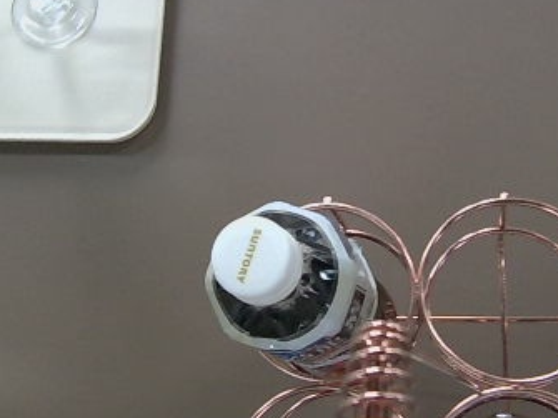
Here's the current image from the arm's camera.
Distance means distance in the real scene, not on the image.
Straight-line distance, point (77,263) to point (493,145): 0.320 meters.
The real-world distance between point (375,125) and point (482,257) is approximately 0.125 meters.
From where the picture was taken, point (493,145) is about 0.565 meters away.
From the lens, point (217,20) is about 0.615 meters away.
Point (482,257) is at a depth of 0.547 meters.
Point (77,263) lies at roughly 0.582 meters from the camera.
